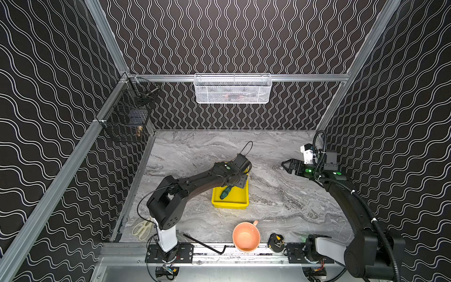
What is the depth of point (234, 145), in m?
1.15
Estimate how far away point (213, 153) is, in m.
1.10
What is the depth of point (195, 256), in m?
0.76
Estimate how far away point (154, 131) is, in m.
1.25
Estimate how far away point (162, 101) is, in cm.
110.1
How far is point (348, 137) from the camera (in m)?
0.96
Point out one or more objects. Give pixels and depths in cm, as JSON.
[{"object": "black allen key", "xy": [221, 252], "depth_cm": 76.3}, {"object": "pink ceramic mug", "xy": [246, 236], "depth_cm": 80.2}, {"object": "aluminium front rail", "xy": [346, 255], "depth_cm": 46.7}]
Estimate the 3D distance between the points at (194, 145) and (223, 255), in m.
0.65
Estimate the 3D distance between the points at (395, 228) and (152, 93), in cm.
124.5
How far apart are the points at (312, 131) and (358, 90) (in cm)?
38.5
